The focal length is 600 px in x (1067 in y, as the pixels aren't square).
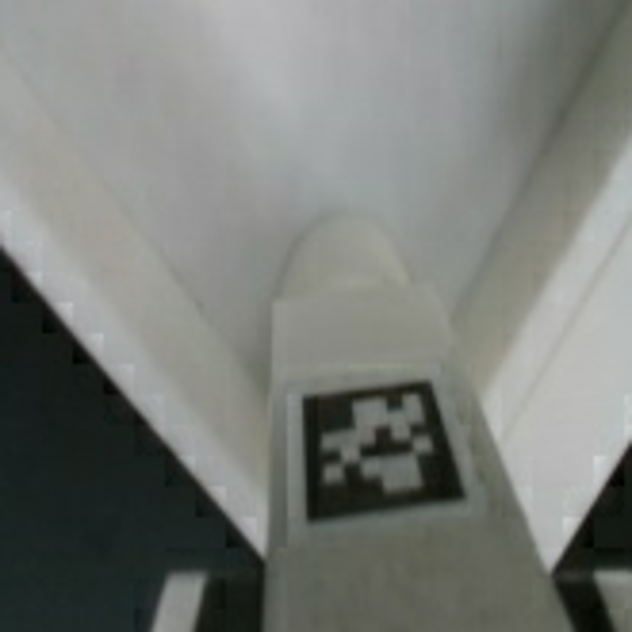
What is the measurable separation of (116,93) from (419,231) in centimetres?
6.9

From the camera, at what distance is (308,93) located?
134 mm

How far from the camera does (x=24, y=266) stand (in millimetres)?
113

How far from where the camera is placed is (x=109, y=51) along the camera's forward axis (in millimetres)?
132

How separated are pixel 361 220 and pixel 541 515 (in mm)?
53

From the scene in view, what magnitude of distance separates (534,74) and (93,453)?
0.381 ft

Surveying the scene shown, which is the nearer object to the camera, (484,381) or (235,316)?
(484,381)

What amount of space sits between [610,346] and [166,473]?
104 mm

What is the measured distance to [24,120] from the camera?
0.126m

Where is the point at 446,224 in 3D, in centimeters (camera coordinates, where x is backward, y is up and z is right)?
(-14.0, 1.2, 3.0)

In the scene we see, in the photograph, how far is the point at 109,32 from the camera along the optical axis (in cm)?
13.1

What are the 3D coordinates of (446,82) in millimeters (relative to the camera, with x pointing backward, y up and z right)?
(-133, 29, 29)

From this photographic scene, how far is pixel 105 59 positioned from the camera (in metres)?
0.132

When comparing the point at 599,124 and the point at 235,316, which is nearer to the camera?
the point at 599,124

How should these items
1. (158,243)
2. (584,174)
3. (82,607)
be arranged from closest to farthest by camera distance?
(584,174), (158,243), (82,607)

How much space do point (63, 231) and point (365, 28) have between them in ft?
0.214

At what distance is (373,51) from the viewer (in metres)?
0.132

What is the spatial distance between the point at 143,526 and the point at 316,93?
0.075 meters

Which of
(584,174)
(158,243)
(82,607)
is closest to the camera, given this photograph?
(584,174)

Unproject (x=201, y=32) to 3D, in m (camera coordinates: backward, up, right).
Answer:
(-0.131, 0.034, -0.025)

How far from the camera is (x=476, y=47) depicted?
0.432 ft

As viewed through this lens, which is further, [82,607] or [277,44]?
[82,607]

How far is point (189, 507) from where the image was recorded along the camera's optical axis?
0.155m
